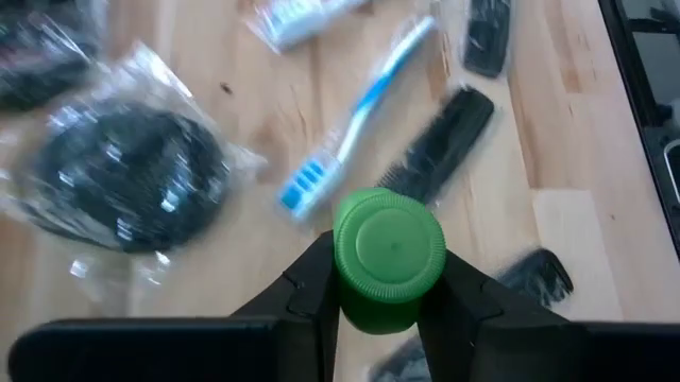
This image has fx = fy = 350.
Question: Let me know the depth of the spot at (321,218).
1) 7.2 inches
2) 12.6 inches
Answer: 1

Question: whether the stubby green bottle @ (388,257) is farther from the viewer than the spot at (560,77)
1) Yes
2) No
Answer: 2

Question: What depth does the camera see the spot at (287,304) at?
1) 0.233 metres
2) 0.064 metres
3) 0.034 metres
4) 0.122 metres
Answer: 2

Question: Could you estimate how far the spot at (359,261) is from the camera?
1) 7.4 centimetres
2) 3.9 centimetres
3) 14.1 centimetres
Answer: 1

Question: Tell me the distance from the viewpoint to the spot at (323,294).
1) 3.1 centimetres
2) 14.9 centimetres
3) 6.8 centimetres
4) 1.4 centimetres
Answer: 3

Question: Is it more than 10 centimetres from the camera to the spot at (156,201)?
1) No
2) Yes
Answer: 2

